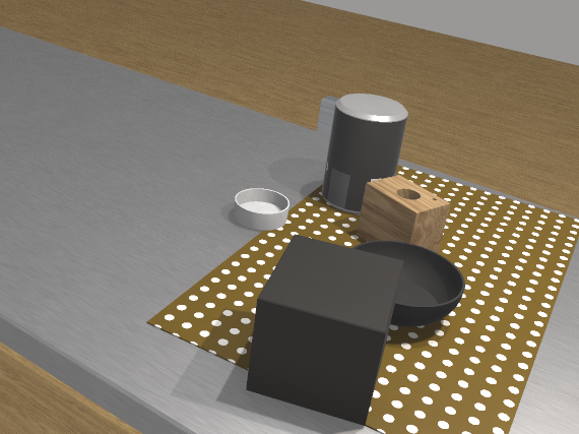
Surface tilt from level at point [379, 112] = 2°
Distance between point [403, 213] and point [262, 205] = 6.0 inches
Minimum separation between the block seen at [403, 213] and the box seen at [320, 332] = 4.9 inches
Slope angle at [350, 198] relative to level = 90°
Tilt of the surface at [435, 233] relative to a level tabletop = 90°
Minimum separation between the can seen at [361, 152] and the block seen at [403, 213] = 0.8 inches
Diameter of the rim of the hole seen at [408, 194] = 0.9 inches
